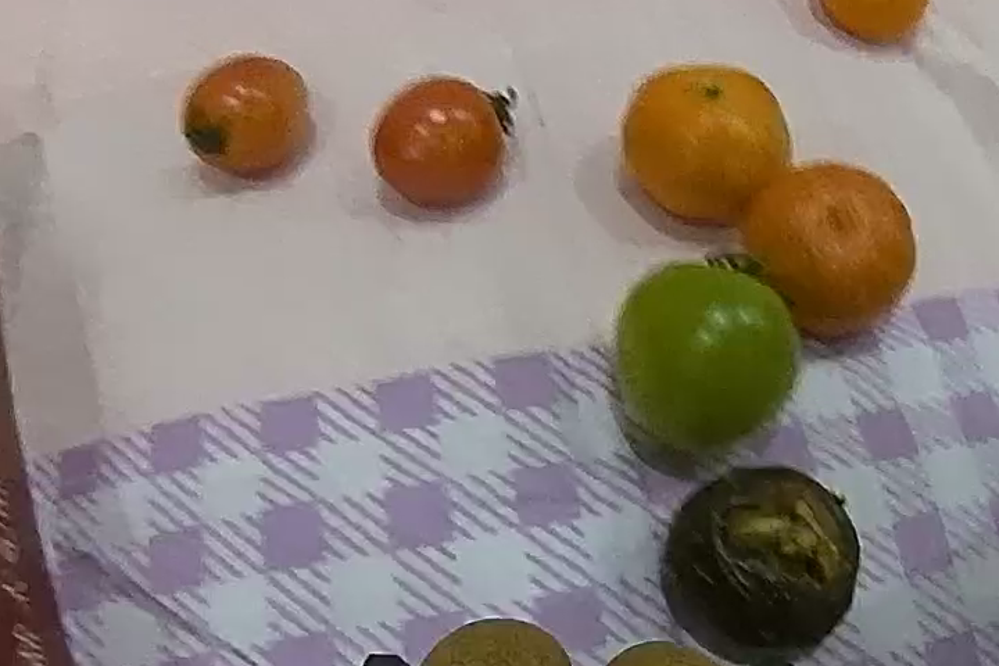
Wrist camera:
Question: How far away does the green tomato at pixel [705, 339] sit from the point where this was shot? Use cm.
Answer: around 15.0 cm

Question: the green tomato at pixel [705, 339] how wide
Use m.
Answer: around 0.034 m

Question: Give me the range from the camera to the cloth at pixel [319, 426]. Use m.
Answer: around 0.173 m

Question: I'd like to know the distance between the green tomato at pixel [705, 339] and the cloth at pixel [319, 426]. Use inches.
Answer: around 3.2 in

